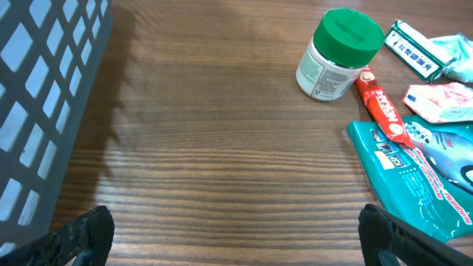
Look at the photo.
<question>Tell me the along-axis distance from the gripper's tips to the small packet seen at (378, 103).</question>
<answer>203 mm</answer>
<question>Is the small packet seen at (378, 103) positioned to the left or right of the gripper in this frame?</question>
<answer>right</answer>
